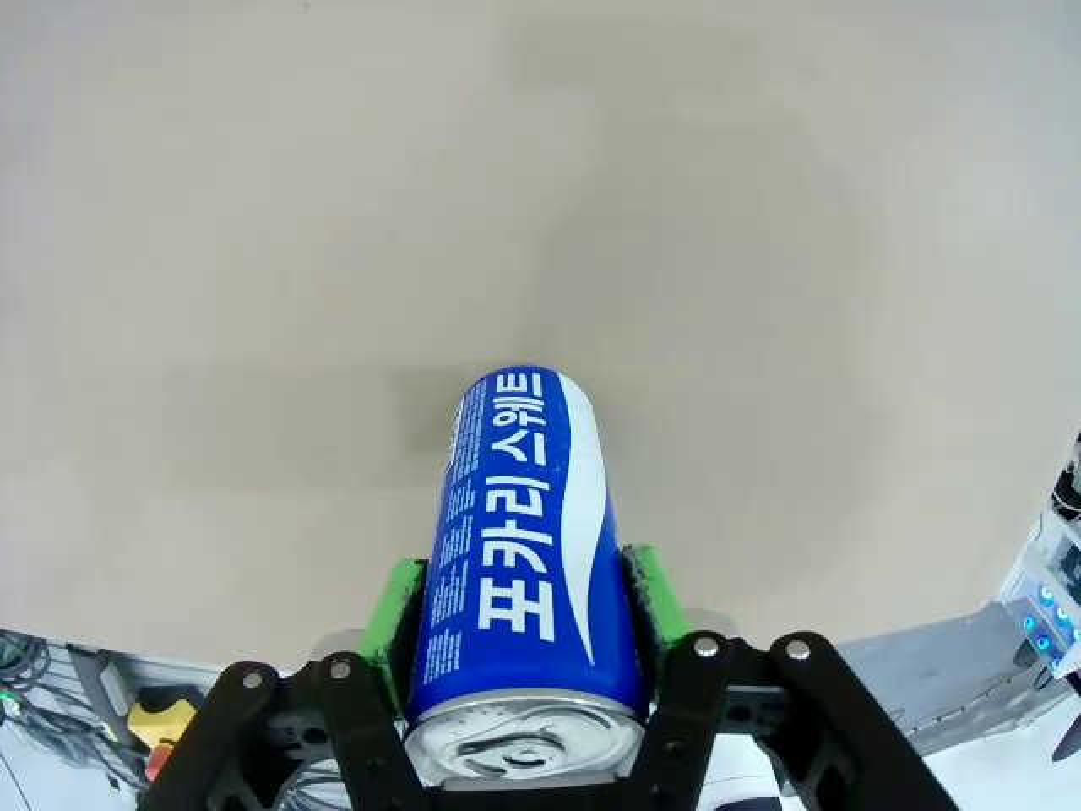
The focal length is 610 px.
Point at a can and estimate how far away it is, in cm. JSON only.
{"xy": [527, 674], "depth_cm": 9.4}
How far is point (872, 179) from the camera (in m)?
0.185
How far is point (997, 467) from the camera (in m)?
0.259
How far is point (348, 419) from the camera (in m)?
0.218
